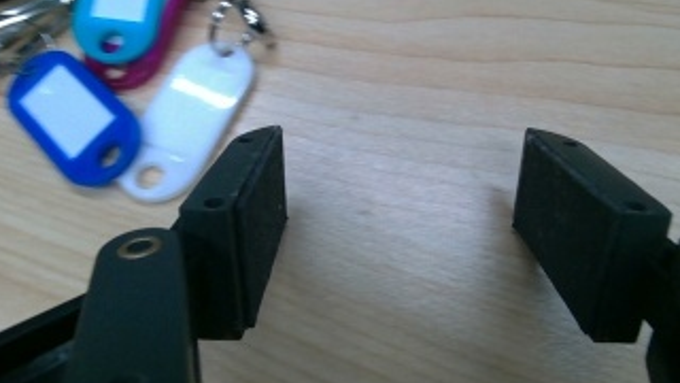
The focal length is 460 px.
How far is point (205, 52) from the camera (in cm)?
12.7
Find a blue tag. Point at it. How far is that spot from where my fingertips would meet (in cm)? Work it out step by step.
Where the fingertips would meet: pixel (401, 173), depth ≈ 11.2 cm
Blue tag: pixel (69, 111), depth ≈ 11.7 cm
Forward = object depth - fingertip depth = 11.7 - 11.2 = 0.5 cm
Right of the fingertips ≈ -8.4 cm
Down from the fingertips ≈ -1.5 cm
Distance = sqrt(forward^2 + right^2 + down^2) = sqrt(0.5^2 + (-8.4)^2 + (-1.5)^2) = 8.5 cm
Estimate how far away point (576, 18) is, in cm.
13.8
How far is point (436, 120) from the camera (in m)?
0.122
